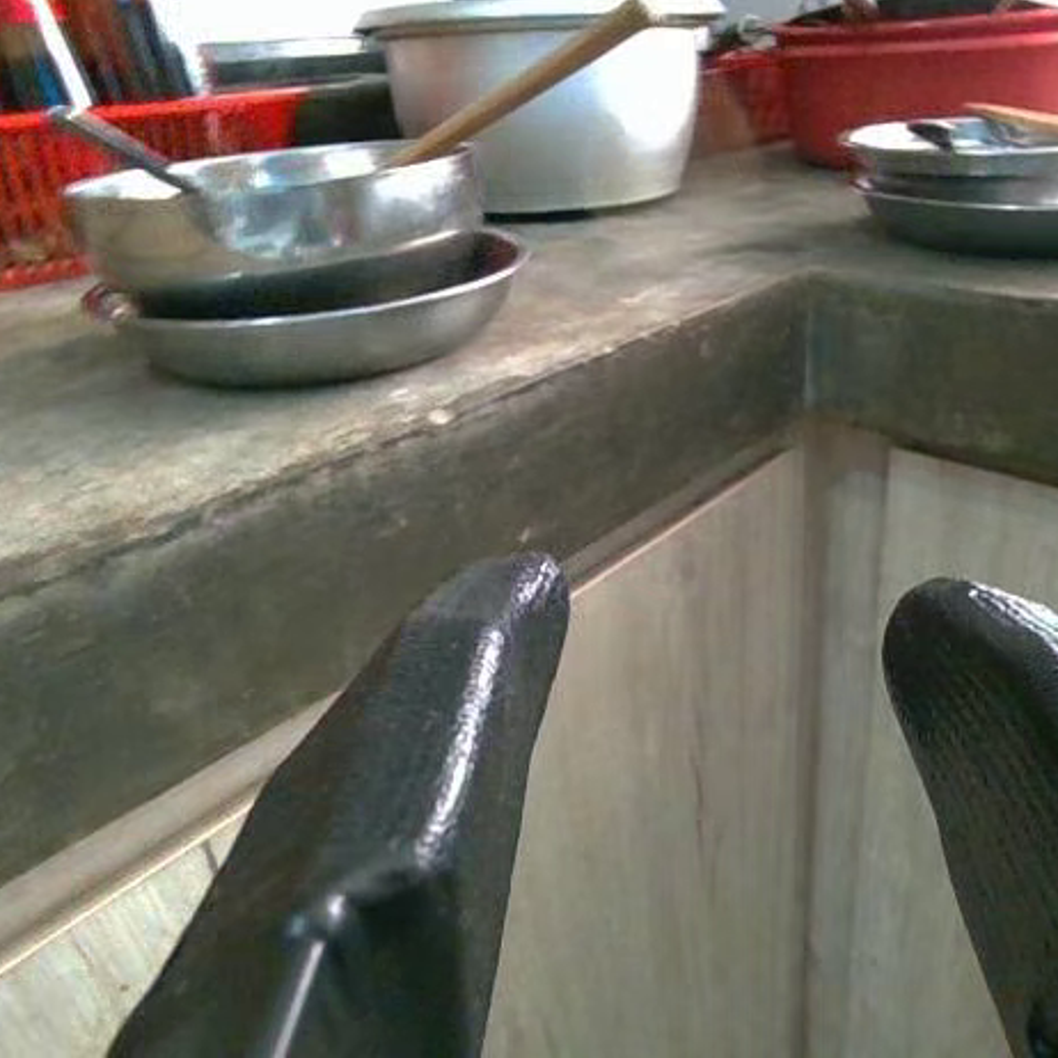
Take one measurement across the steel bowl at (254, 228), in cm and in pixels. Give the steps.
Actual size ≈ 12.9 cm
Edges: (87, 253), (477, 196)
Apparent size = √((477 − 87)² + (253 − 196)²) = 394 px
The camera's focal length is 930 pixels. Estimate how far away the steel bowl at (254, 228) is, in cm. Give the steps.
Depth = focal length × actual size / apparent size = 930 × 12.9 / 394 = 30.4 cm
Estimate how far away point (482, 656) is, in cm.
7.5
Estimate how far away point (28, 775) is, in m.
0.22
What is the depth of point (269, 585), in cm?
25.9
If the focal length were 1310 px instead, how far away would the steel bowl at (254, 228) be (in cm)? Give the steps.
Depth = focal length × actual size / apparent size = 1310 × 12.9 / 394 = 42.9 cm
